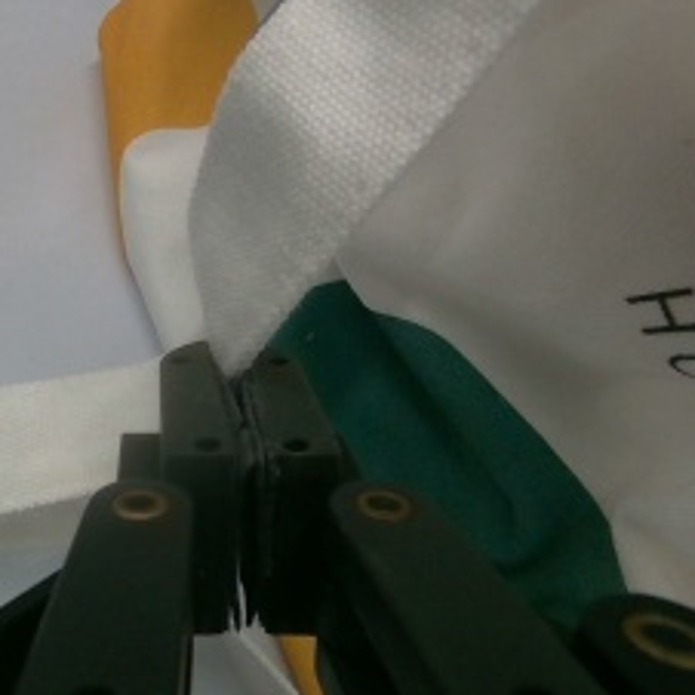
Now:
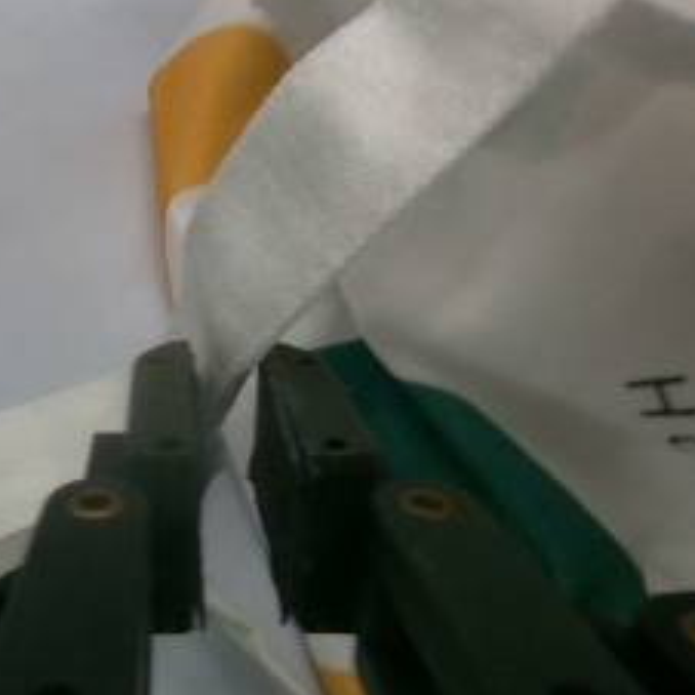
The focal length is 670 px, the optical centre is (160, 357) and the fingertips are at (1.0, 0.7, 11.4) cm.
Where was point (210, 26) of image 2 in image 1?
out of view
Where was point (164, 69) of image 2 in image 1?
[114, 12]
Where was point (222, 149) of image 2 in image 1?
[177, 93]
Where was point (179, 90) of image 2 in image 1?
[130, 33]
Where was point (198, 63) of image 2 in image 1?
[149, 1]
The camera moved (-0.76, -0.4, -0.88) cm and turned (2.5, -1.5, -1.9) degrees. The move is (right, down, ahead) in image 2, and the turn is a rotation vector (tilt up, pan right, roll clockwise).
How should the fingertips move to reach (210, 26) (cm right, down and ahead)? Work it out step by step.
Same point in image 1: out of view, so can't triangulate
Depth: about 22.4 cm
Right of the camera = (x - centre x) * depth / focal length = (210 - 160) * 22.4 / 670 = 1.7 cm
Down from the camera = (y - centre y) * depth / focal length = (26 - 357) * 22.4 / 670 = -11.1 cm
From the fingertips = (right, down, depth) - fingertips = (1.7, -11.1, 22.4) - (1.0, 0.7, 11.4) = (0.7, -11.8, 11.0) cm
Between the fingers? no
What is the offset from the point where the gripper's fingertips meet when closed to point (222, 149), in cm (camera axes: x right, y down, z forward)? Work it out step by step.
Same point in image 1: (177, 93)
Lens distortion: small
With the camera's turn undone = (177, 93) rotated by (-2.5, 1.5, 1.9) degrees = (202, 127)
Shift in y = 127 - 149 = -22 px
Pixels from centre = 127 - 357 = -230 px
Depth = (focal length * move down - pixels from centre * move ahead) / shift = (670 * (-0.4) - (-230) * (-0.88)) / (-22) = (-268 - 202.4) / (-22) = -470.4 / (-22) = 21.4 cm
Right of the camera = (x - centre x) * depth / focal length = (222 - 160) * 21.4 / 670 = 2.0 cm
Down from the camera = (y - centre y) * depth / focal length = (149 - 357) * 21.4 / 670 = -6.6 cm
From the fingertips = (right, down, depth) - fingertips = (2.0, -6.6, 21.4) - (1.0, 0.7, 11.4) = (1.0, -7.3, 10.0) cm
Between the fingers? no
